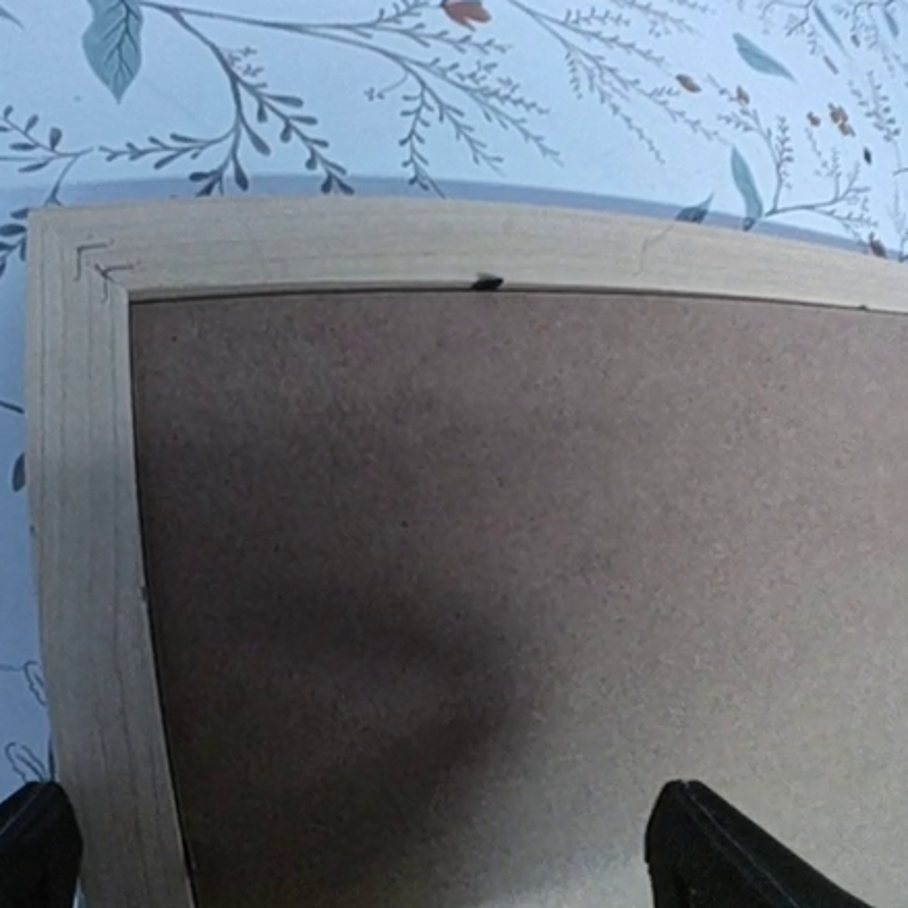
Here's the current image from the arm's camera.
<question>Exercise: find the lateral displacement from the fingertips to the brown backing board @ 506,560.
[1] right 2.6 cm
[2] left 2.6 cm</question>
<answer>1</answer>
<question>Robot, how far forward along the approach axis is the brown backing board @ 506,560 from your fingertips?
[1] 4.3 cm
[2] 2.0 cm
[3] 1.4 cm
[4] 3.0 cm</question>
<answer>1</answer>
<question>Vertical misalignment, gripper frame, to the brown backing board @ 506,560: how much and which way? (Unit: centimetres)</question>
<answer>Up 1.9 cm.</answer>
